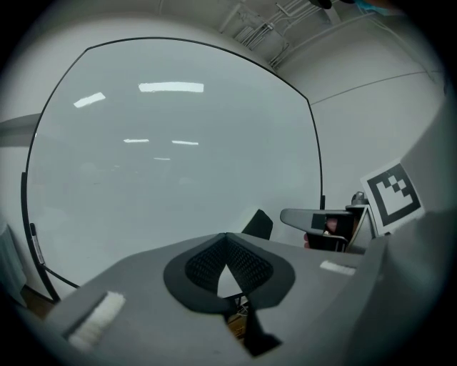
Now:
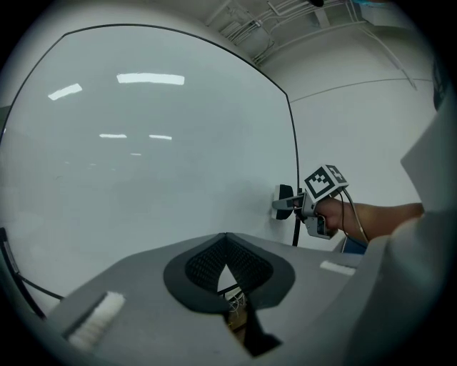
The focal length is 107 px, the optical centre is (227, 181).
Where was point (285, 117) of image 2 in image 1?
[305, 121]
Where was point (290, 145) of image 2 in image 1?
[311, 151]
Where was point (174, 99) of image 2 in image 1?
[196, 105]
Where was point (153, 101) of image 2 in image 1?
[176, 108]
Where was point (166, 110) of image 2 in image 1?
[188, 116]
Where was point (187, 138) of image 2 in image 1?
[209, 144]
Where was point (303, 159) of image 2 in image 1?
[323, 164]
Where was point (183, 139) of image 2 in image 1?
[205, 145]
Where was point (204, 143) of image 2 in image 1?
[225, 149]
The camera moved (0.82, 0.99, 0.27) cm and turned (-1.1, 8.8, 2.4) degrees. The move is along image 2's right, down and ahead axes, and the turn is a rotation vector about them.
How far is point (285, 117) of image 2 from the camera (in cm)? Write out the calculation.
Match in image 1: (305, 121)
Lens distortion: too large to triangulate
Depth ≈ 45.7 cm
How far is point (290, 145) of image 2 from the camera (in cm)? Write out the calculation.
Match in image 1: (311, 151)
Lens distortion: too large to triangulate
Depth ≈ 46.0 cm
